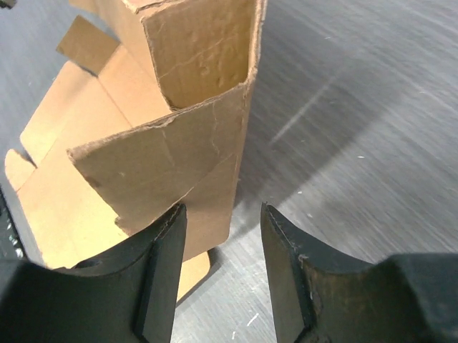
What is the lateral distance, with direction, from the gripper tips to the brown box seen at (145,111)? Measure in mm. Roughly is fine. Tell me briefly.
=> 90mm to the left, more or less.
